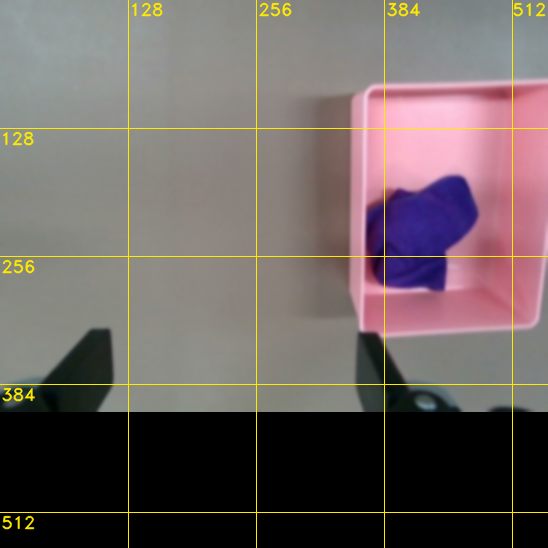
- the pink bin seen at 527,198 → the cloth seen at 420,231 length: 14.4 cm.
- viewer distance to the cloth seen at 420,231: 58.9 cm.
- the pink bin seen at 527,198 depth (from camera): 56.0 cm.
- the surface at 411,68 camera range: 56.3 cm.
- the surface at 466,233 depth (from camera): 60.9 cm.
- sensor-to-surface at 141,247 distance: 60.5 cm.
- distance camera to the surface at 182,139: 56.7 cm.
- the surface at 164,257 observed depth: 61.1 cm.
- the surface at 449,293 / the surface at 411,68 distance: 34.0 cm.
